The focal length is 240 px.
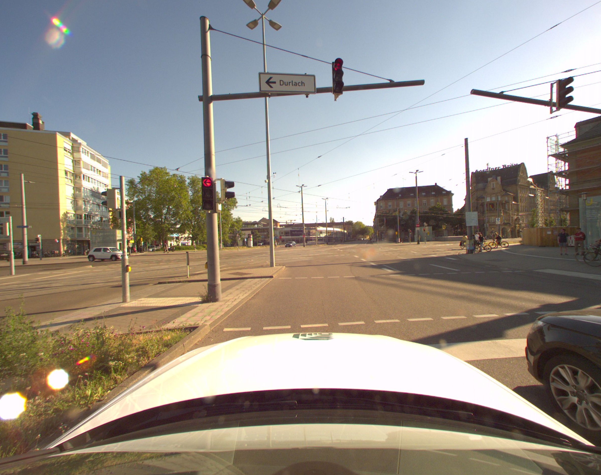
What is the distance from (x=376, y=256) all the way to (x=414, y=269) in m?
8.39

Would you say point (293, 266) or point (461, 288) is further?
point (293, 266)

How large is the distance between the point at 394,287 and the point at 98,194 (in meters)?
71.3

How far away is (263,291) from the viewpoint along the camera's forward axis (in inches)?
300

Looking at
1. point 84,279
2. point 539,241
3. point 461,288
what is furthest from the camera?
point 539,241

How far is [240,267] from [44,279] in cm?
977

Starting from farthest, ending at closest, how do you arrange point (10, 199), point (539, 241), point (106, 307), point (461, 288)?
point (10, 199) → point (539, 241) → point (461, 288) → point (106, 307)

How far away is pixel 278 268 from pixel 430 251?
19343 millimetres

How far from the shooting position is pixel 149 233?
172 ft

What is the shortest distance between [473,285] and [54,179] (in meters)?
65.4

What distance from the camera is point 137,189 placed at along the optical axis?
6046 cm

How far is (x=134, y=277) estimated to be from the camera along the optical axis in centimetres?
1230

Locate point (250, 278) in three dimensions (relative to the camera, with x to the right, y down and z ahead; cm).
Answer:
(-206, 168, 1032)

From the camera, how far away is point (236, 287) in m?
8.32

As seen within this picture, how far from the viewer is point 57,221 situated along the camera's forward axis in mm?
46948

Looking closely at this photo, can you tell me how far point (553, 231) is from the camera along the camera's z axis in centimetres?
2410

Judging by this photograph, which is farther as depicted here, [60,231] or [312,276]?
[60,231]

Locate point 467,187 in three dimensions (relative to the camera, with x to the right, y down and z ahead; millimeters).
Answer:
(15165, -4504, 21663)

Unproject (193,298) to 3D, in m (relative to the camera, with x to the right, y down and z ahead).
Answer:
(-2.98, 1.68, 7.00)

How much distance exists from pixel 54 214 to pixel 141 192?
18.7m

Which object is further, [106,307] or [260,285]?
[260,285]

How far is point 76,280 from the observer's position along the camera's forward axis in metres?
12.3

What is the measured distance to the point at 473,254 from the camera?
20.4 meters
